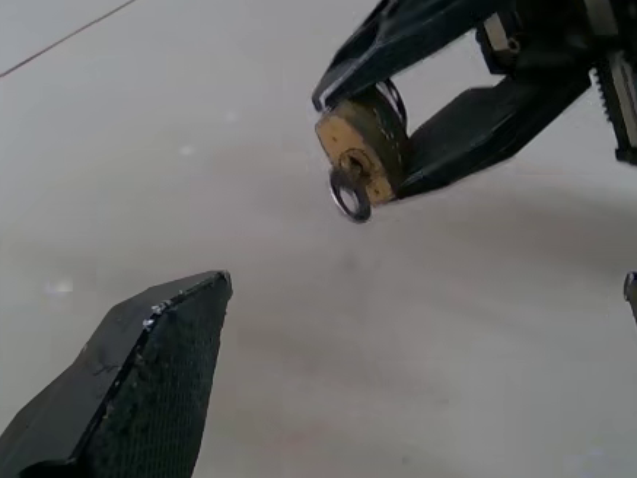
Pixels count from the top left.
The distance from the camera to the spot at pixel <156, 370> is 7 centimeters.
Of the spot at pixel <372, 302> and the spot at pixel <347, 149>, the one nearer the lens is the spot at pixel <347, 149>.
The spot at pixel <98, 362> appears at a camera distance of 7 centimeters.
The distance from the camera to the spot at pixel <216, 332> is 10 centimeters.
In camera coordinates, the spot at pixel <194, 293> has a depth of 9 centimeters.
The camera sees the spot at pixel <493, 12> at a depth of 13 centimeters.
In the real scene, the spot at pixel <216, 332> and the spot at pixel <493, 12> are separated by 9 centimeters, point to point.
